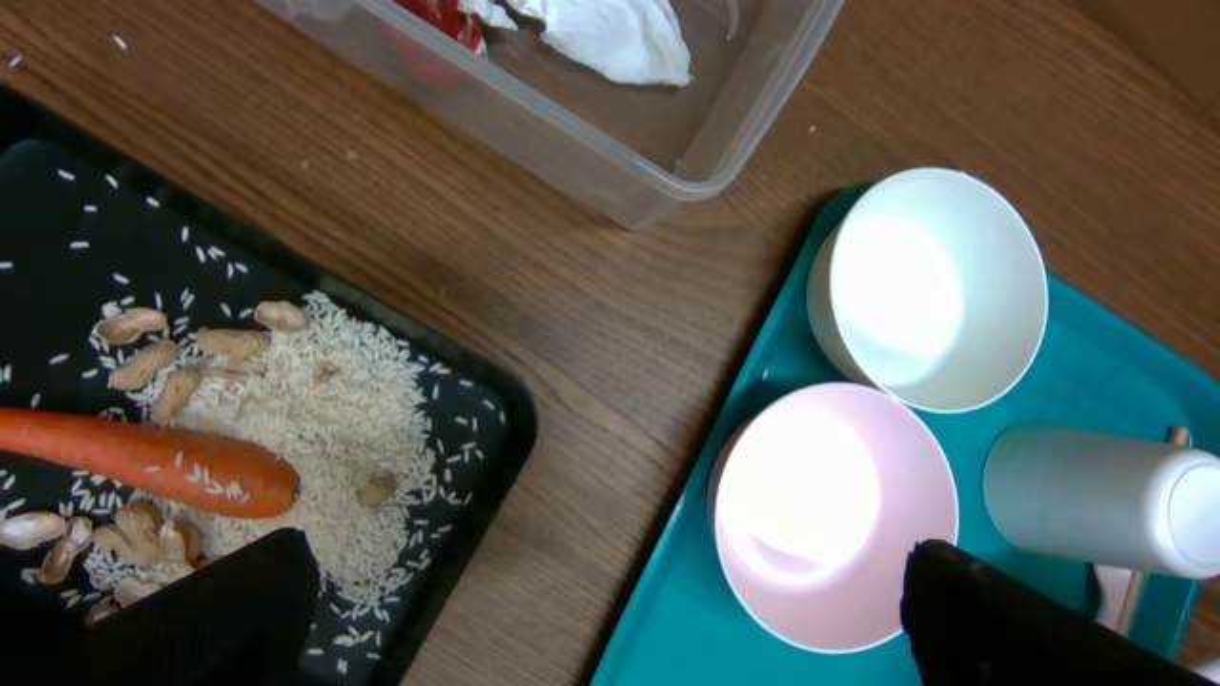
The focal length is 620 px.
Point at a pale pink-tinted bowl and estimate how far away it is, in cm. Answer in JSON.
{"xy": [824, 599], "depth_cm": 30.9}
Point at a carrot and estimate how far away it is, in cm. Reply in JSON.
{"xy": [155, 458], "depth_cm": 24.9}
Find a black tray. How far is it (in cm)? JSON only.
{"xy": [58, 284], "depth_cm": 26.6}
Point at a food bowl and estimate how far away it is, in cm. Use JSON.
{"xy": [929, 273], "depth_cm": 34.7}
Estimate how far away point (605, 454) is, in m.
0.31
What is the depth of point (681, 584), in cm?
31.1
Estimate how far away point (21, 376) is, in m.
0.26
